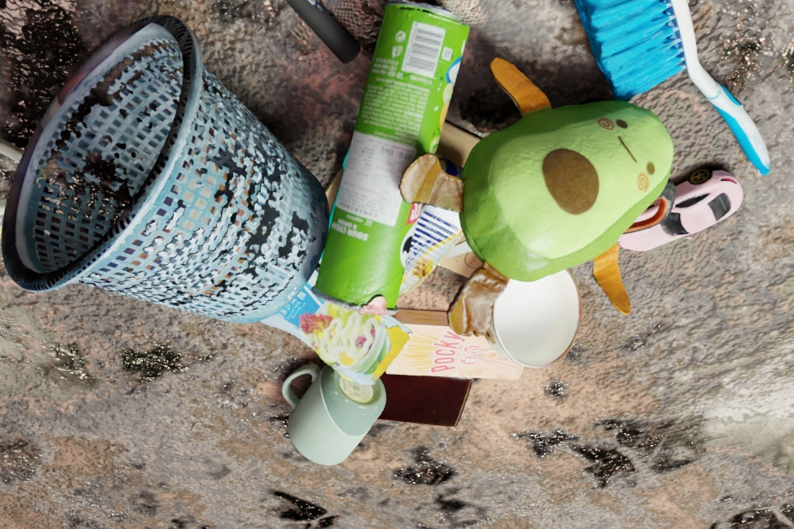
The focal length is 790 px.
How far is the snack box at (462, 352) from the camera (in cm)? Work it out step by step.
Edge pixels: (392, 361), (523, 369)
Real size ≈ 14.7 cm
Apparent size = √((523 - 392)² + (369 - 361)²) = 131 px
Depth = focal length · real size / apparent size = 790 · 14.7 / 131 = 88.6 cm
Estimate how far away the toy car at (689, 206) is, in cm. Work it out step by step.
Edge pixels: (627, 249), (730, 172)
Real size ≈ 12.4 cm
Apparent size = √((730 - 627)² + (249 - 172)²) = 129 px
Depth = focal length · real size / apparent size = 790 · 12.4 / 129 = 75.9 cm
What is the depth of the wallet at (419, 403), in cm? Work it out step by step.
Edge pixels: (381, 379), (470, 387)
Real size ≈ 10.7 cm
Apparent size = √((470 - 381)² + (387 - 379)²) = 89 px
Depth = focal length · real size / apparent size = 790 · 10.7 / 89 = 95.0 cm
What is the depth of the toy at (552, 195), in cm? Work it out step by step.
Edge pixels: (490, 64), (490, 320)
Real size ≈ 20.2 cm
Apparent size = 320 - 64 = 256 px
Depth = focal length · real size / apparent size = 790 · 20.2 / 256 = 62.3 cm
